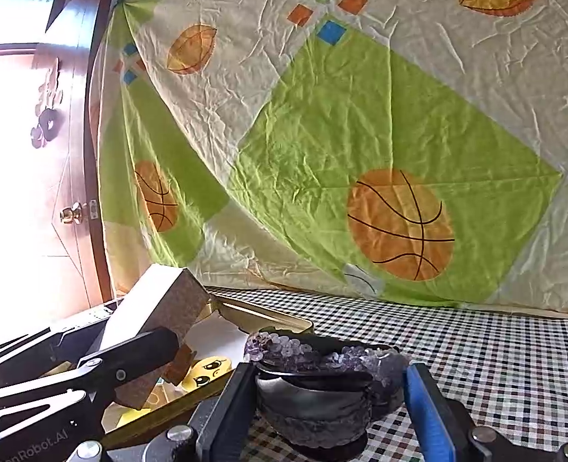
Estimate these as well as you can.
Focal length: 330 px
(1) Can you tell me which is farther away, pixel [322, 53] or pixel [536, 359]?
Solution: pixel [322, 53]
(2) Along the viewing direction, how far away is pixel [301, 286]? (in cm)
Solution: 56.4
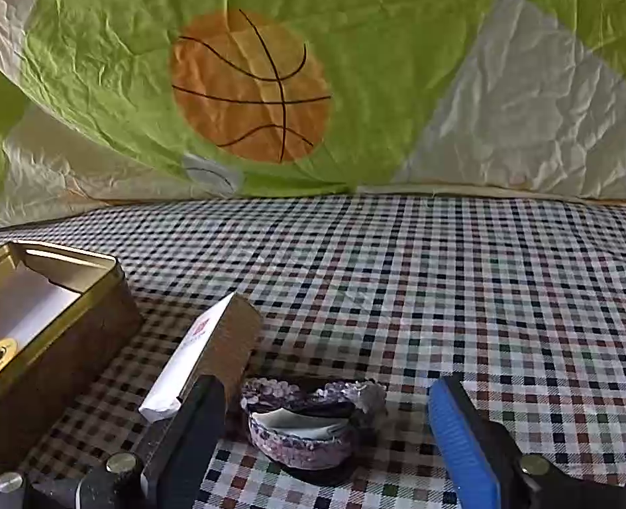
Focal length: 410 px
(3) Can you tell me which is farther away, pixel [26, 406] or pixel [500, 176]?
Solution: pixel [500, 176]
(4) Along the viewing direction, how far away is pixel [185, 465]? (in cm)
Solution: 7.8
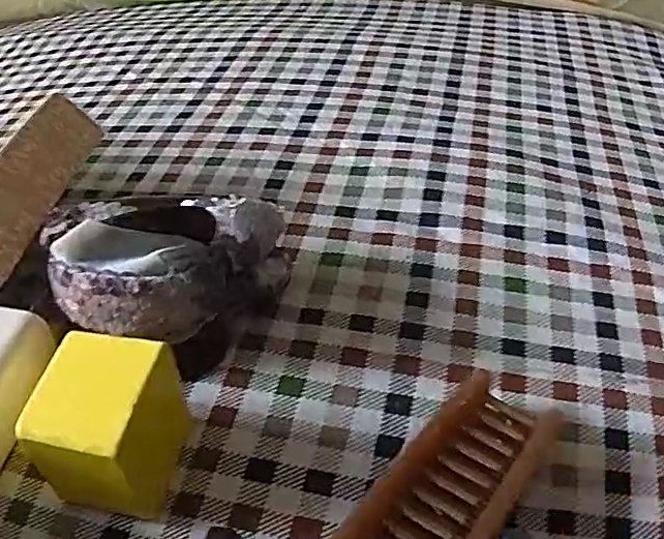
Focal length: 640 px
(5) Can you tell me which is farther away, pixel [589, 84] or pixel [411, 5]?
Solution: pixel [411, 5]
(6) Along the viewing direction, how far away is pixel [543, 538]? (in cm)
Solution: 12.0
